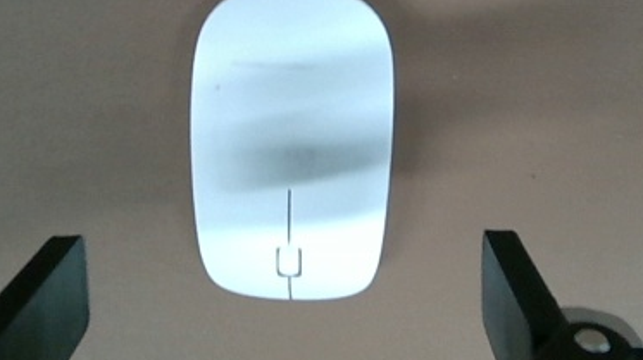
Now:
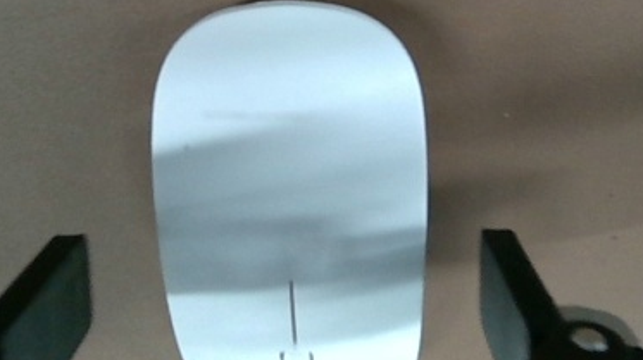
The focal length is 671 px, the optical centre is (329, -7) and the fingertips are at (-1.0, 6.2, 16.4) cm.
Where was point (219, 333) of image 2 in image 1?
[232, 232]
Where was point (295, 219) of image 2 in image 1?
[296, 140]
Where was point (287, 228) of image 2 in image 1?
[290, 146]
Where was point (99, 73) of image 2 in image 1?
[150, 31]
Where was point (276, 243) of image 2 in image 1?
[281, 158]
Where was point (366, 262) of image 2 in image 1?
[347, 175]
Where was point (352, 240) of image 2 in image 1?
[338, 158]
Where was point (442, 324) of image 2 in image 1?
[401, 237]
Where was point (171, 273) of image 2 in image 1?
[200, 180]
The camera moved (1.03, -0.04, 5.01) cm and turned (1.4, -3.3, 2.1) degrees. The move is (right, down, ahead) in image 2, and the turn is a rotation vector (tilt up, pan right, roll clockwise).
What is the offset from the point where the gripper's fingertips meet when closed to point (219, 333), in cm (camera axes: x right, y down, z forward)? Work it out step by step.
Match in image 1: (232, 232)
Lens distortion: small
Corrected for the turn = (232, 232) rotated by (-1.4, 3.3, -2.1) degrees = (280, 252)
Shift in y = 252 - 333 = -81 px
Pixels from centre = 252 - (-7) = 259 px
Depth = (focal length × move down - pixels from centre × move ahead) / shift = (671 × (-0.04) - 259 × 5.01) / (-81) = (-26.84 - 1297.59) / (-81) = -1324.43 / (-81) = 16.4 cm
Right of the camera = (x - centre x) × depth / focal length = (219 - 329) × 16.4 / 671 = -2.7 cm
Down from the camera = (y - centre y) × depth / focal length = (333 - (-7)) × 16.4 / 671 = 8.3 cm
Offset = (right, down, depth) - fingertips = (-2.7, 8.3, 16.4) - (-1.0, 6.2, 16.4) = (-1.7, 2.1, 0.0) cm
Between the fingers? no
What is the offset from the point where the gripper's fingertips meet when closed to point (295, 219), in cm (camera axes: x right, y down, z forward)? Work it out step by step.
Match in image 1: (296, 140)
Lens distortion: small
Corrected for the turn = (296, 140) rotated by (-1.4, 3.3, -2.1) degrees = (340, 158)
Shift in y = 158 - 219 = -61 px
Pixels from centre = 158 - (-7) = 165 px
Depth = (focal length × move down - pixels from centre × move ahead) / shift = (671 × (-0.04) - 165 × 5.01) / (-61) = (-26.84 - 826.65) / (-61) = -853.49 / (-61) = 14.0 cm
Right of the camera = (x - centre x) × depth / focal length = (295 - 329) × 14.0 / 671 = -0.7 cm
Down from the camera = (y - centre y) × depth / focal length = (219 - (-7)) × 14.0 / 671 = 4.7 cm
Offset = (right, down, depth) - fingertips = (-0.7, 4.7, 14.0) - (-1.0, 6.2, 16.4) = (0.3, -1.5, -2.4) cm
Between the fingers? maybe
